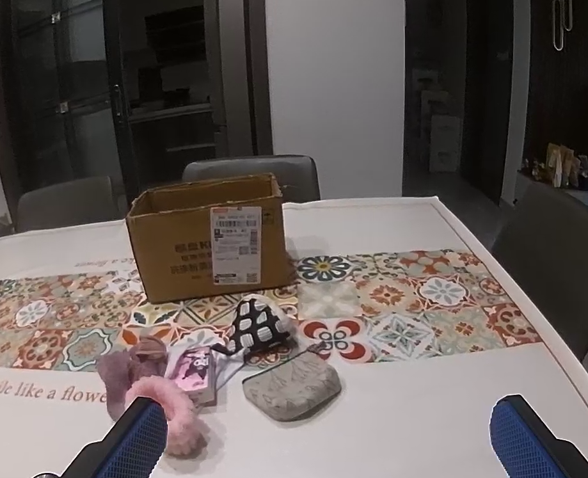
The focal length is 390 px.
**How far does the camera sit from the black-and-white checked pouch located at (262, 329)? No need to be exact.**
About 18 inches.

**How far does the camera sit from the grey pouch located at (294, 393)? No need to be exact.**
About 15 inches.

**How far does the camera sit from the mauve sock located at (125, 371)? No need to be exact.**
About 16 inches.

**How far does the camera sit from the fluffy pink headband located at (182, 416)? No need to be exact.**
About 13 inches.

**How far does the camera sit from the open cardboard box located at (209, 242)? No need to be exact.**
About 22 inches.

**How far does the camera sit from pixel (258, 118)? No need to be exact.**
About 66 inches.

